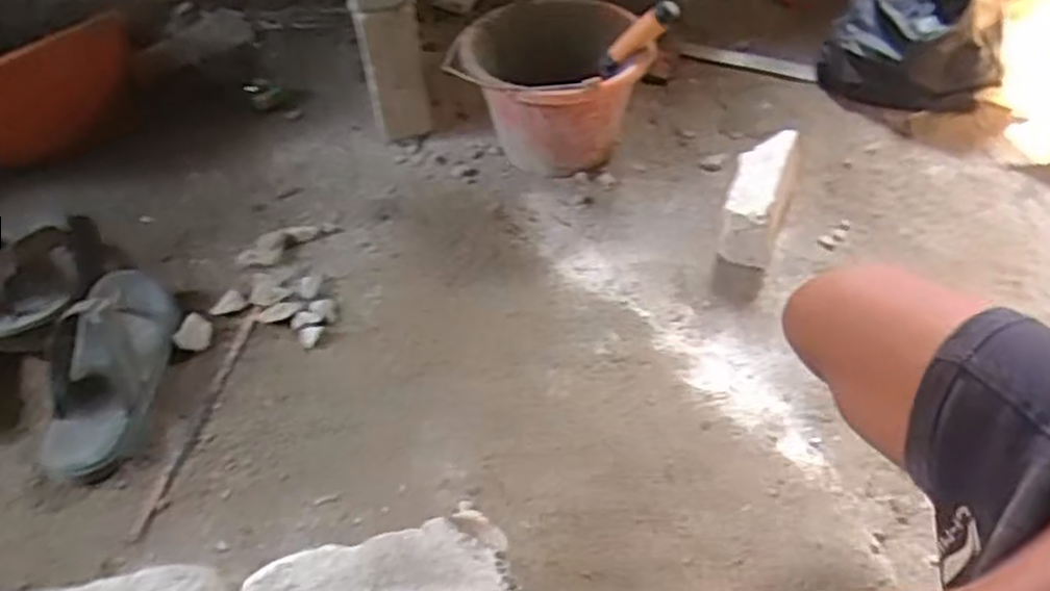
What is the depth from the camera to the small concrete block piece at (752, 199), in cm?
92.9
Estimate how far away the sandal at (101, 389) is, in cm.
83.6
